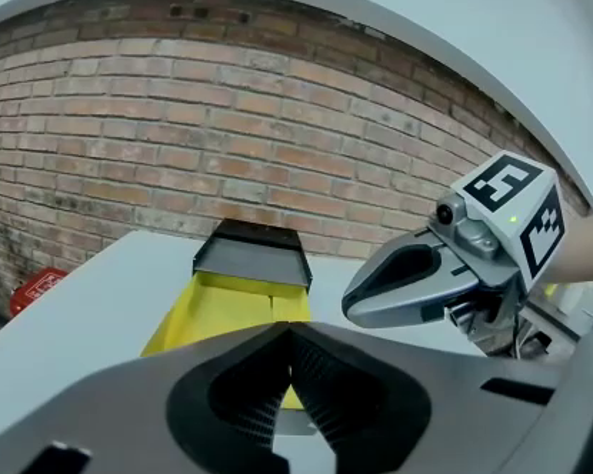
how far is point (120, 240) from the box at (220, 306) in real life
A. 69.8 cm B. 34.9 cm
B
camera distance: point (320, 407) less than the box at (220, 306)?
A. Yes B. No
A
What's the distance from my viewpoint to point (96, 222)?
A. 30.0 cm B. 50.2 cm
B
Say the depth of point (120, 76).
A. 22.5 cm B. 38.2 cm
B
how far away is point (299, 200) from the camera in this shot
A. 216.2 cm B. 59.2 cm C. 31.0 cm D. 113.2 cm
B
